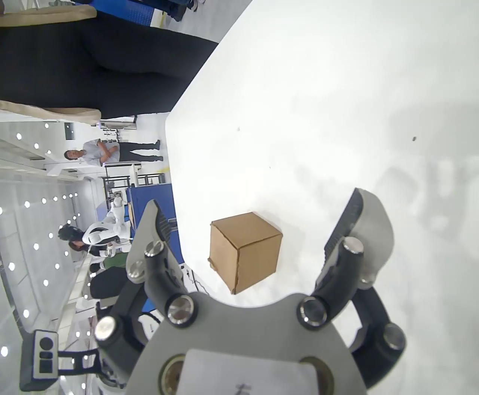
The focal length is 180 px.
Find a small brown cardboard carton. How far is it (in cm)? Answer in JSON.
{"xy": [245, 244], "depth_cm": 23.1}
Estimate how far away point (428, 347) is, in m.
0.141
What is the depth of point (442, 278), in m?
0.134
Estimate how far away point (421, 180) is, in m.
0.141
